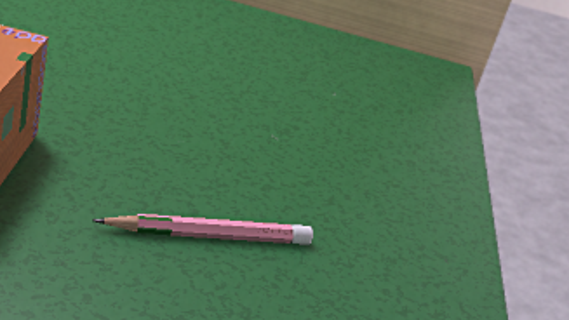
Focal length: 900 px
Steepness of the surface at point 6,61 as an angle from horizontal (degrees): 0
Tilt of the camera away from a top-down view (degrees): 64
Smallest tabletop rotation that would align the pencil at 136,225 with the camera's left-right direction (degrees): 15
